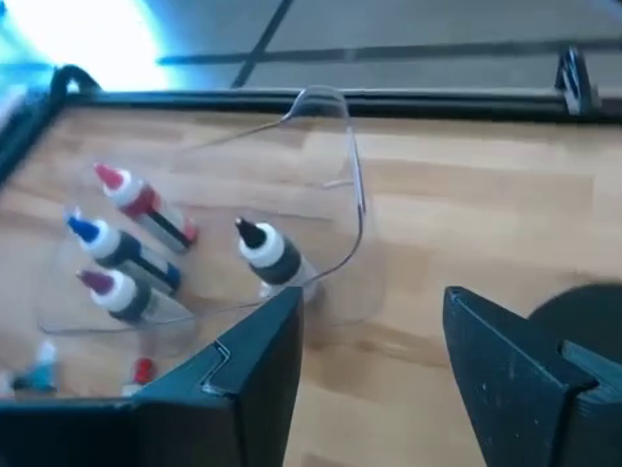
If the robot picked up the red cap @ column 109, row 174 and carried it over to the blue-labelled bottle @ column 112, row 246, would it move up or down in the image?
down

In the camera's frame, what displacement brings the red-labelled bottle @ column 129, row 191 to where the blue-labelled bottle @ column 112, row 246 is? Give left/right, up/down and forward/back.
left: 0.2 inches / down: 1.8 inches / back: 0.8 inches

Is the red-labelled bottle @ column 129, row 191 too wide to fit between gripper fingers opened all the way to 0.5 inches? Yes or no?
yes

